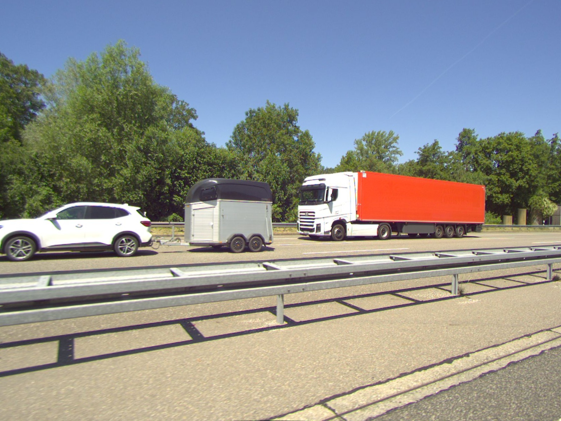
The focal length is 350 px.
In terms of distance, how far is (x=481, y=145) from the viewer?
177 ft

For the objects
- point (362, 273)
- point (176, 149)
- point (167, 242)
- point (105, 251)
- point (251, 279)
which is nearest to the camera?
point (251, 279)

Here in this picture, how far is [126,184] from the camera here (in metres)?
21.6

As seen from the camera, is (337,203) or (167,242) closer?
(167,242)

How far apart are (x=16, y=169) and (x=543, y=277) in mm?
26459

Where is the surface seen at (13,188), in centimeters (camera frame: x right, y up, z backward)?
(-1581, 122, -2006)

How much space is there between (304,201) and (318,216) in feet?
25.4

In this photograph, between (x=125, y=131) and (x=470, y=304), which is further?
(x=125, y=131)

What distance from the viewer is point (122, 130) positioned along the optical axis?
71.1ft

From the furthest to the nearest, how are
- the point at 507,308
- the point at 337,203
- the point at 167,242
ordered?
1. the point at 337,203
2. the point at 167,242
3. the point at 507,308

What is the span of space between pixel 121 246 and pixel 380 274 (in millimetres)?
8578

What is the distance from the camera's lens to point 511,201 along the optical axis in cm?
5221

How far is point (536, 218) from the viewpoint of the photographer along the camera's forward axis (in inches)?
2018

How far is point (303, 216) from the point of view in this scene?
1445cm

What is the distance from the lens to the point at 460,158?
51848 millimetres

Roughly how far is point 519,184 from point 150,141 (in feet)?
168

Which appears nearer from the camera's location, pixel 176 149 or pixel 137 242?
pixel 137 242

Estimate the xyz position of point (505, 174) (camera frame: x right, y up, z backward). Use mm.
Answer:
(31950, 4976, -50143)

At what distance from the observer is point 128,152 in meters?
21.2

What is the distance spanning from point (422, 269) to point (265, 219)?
8.33 m

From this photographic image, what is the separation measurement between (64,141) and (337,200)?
1715 cm

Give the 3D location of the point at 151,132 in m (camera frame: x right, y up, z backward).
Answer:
(-8.55, 4.95, -22.59)

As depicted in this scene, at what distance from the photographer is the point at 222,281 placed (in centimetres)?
383
